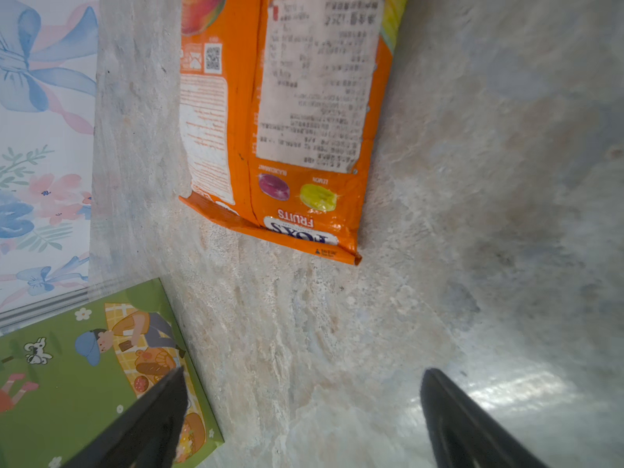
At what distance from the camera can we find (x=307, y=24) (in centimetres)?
10.4

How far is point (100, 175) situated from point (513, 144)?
52.7cm

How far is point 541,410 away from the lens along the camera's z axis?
0.103 metres

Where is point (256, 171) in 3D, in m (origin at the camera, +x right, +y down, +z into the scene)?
(-0.028, -0.029, 0.129)

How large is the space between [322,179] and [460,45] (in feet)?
0.220

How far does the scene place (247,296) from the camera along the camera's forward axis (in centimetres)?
21.7

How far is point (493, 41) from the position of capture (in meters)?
0.091

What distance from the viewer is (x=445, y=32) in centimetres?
9.8

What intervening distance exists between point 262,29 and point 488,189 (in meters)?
0.110

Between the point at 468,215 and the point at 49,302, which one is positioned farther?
the point at 49,302

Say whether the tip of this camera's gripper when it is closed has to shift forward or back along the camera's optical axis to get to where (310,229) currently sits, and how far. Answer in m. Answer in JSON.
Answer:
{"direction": "forward", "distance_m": 0.036}

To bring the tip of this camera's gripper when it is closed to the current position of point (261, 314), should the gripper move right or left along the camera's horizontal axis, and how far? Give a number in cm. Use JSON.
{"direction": "left", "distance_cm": 3.7}

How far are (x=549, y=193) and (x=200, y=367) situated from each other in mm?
350

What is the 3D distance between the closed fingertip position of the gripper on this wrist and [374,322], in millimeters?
62

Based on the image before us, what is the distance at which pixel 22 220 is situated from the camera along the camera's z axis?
49.5 cm

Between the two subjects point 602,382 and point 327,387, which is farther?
point 327,387

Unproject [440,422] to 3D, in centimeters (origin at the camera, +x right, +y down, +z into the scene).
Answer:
(4.0, 5.6, 8.4)

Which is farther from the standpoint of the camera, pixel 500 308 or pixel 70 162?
pixel 70 162

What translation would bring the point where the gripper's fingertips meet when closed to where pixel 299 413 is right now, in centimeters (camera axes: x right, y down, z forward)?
(-0.6, 7.9, 10.8)

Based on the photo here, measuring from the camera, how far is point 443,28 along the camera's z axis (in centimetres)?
9.8

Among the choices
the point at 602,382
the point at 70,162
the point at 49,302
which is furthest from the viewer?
the point at 49,302

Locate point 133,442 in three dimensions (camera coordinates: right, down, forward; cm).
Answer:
(-4.5, 4.9, 6.4)

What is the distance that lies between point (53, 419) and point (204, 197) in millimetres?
229

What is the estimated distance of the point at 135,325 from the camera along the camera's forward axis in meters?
0.299

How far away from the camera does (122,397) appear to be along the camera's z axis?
0.255 m

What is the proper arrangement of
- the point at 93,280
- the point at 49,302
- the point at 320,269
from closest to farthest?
the point at 320,269
the point at 93,280
the point at 49,302
